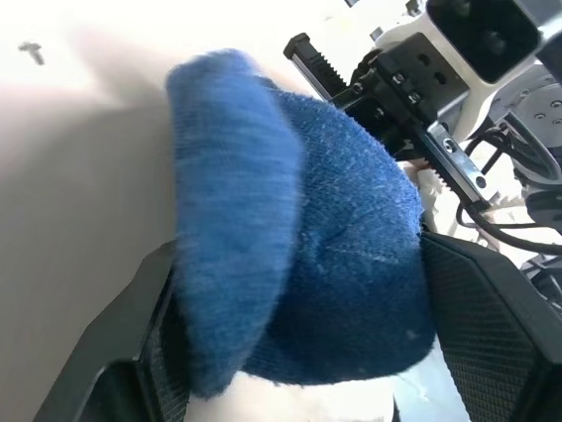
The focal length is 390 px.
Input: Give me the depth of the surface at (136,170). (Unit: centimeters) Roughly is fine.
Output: 12 centimeters
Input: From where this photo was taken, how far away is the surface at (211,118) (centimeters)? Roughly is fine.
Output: 7 centimeters
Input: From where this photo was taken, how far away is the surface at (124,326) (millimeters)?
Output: 62 millimeters
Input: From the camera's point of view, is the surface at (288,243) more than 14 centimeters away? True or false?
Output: False
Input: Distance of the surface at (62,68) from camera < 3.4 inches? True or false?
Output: False
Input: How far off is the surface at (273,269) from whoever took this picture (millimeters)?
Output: 70 millimeters
